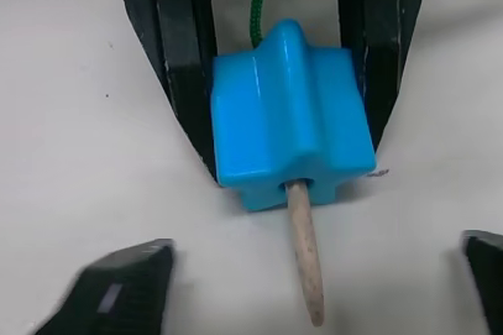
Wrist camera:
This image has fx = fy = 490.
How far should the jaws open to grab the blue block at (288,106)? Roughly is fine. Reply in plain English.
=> The blue block at (288,106) has a width of 0.03 m.
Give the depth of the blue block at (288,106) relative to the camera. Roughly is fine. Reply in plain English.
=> From the viewpoint of this photo, the blue block at (288,106) is 0.09 m away.
